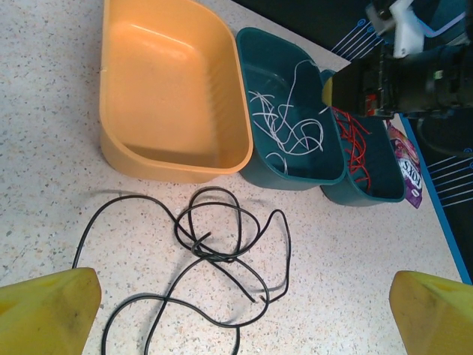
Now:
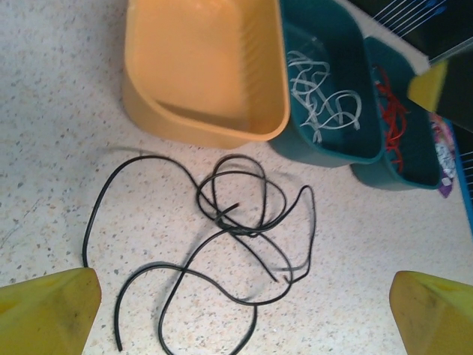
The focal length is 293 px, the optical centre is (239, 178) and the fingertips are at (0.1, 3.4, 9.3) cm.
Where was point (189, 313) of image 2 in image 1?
[173, 340]
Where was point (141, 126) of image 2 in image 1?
[119, 169]
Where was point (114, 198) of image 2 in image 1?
[97, 237]
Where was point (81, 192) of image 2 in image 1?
[66, 235]
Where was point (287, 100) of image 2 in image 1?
[250, 134]
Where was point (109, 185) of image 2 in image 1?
[92, 226]
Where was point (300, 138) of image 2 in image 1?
[266, 167]
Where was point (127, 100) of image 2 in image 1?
[104, 148]
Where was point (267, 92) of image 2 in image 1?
[233, 129]
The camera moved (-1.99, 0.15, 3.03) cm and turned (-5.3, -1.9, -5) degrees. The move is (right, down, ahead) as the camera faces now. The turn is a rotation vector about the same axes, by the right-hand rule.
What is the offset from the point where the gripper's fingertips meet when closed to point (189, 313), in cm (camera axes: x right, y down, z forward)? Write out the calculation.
Same point in image 1: (173, 340)
Lens distortion: small
Corrected for the turn = (173, 340) rotated by (5.3, 1.9, 5) degrees = (174, 300)
Parallax in x = 174 − 189 = -15 px
Pixels from centre = 174 − 239 = -65 px
Depth = (focal length × move right − pixels from centre × move ahead) / parallax = (293 × (-1.99) − (-65) × 3.03) / (-15) = (-583.07 − (-196.95)) / (-15) = -386.12 / (-15) = 25.7 cm
Right of the camera = (x − centre x) × depth / focal length = (189 − 239) × 25.7 / 293 = -4.4 cm
Down from the camera = (y − centre y) × depth / focal length = (313 − 178) × 25.7 / 293 = 11.8 cm
Offset = (right, down, depth) − fingertips = (-4.4, 11.8, 25.7) − (0.1, 3.4, 9.3) = (-4.5, 8.4, 16.4) cm
Between the fingers? no
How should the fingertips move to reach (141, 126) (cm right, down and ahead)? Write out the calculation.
Same point in image 1: (119, 169)
Lens distortion: small
Corrected for the turn = (119, 169) rotated by (5.3, 1.9, 5) degrees = (132, 132)
Parallax in x = 132 − 141 = -9 px, too small to triangulate
Estimated depth ≈ 26.8 cm
Right of the camera = (x − centre x) × depth / focal length = (141 − 239) × 26.8 / 293 = -9.0 cm
Down from the camera = (y − centre y) × depth / focal length = (126 − 178) × 26.8 / 293 = -4.8 cm
Offset = (right, down, depth) − fingertips = (-9.0, -4.8, 26.8) − (0.1, 3.4, 9.3) = (-9.1, -8.2, 17.5) cm
Between the fingers? no
